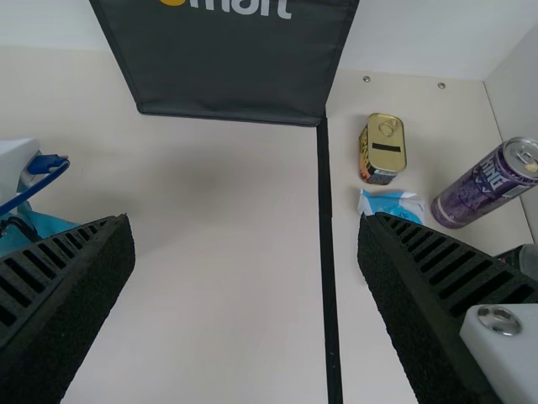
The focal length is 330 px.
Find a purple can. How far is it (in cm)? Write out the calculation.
Location: (507, 172)
Edge pixels: (476, 164), (501, 205)
Size in the image = √((501 − 476)² + (205 − 164)²) = 48 px
Actual size ≈ 5.5 cm
Distance = focal length × actual size / size in the image = 330 × 5.5 / 48 = 37.8 cm
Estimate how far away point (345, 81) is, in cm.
58.6
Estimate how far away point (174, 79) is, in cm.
46.4
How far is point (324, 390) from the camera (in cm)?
38.1
